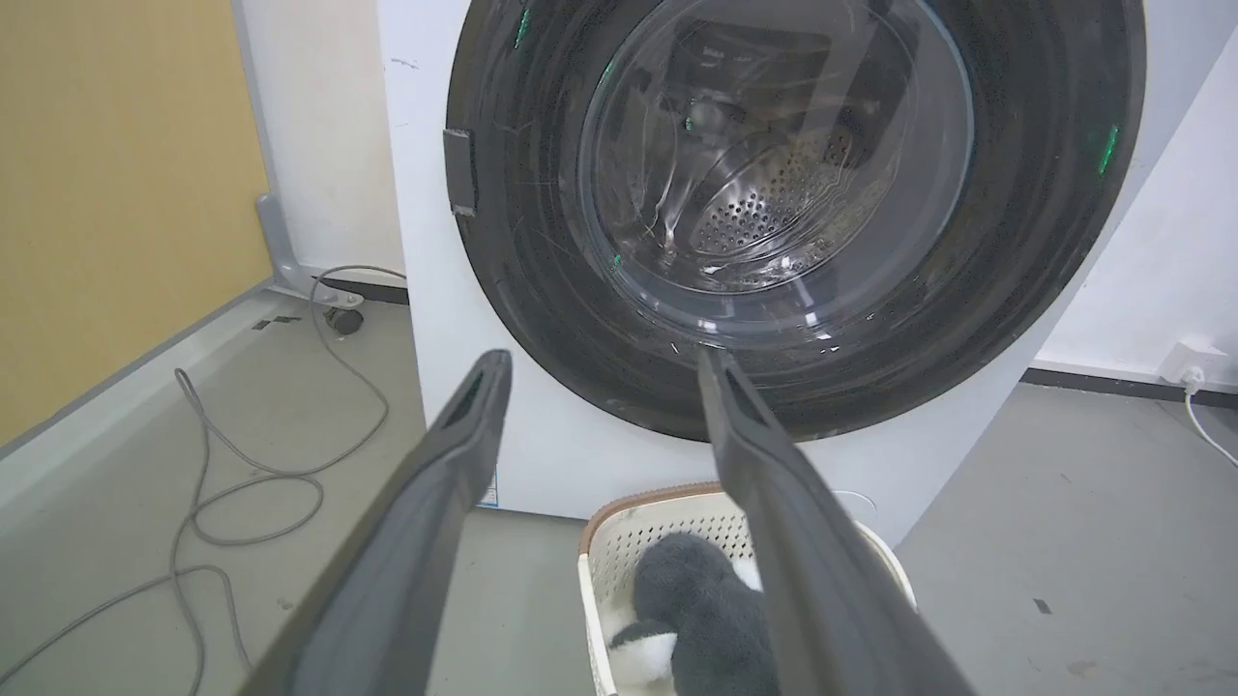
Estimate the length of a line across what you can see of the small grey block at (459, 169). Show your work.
True span ~ 6.3 cm
Opposite edges: (457, 129), (463, 216)
Apparent span = sqrt((463 - 457)**2 + (216 - 129)**2) = 87 px
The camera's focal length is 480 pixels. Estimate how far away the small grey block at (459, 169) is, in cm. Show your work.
Distance from the camera = focal length * true span / apparent span = 480 * 6.3 / 87 = 34.8 cm
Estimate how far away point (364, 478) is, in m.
0.680
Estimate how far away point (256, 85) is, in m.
0.844
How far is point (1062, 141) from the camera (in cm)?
31.5
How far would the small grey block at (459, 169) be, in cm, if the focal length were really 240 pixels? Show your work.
Distance from the camera = focal length * true span / apparent span = 240 * 6.3 / 87 = 17.4 cm
